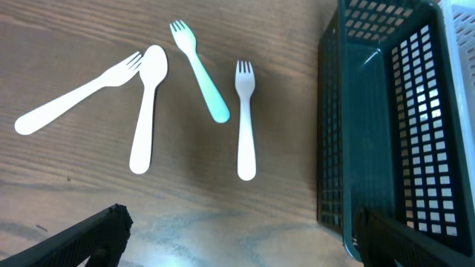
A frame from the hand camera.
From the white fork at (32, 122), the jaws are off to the right as seen in the photo.
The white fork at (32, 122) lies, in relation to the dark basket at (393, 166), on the left side of it in the image.
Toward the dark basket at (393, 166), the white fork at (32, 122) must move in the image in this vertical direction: down.
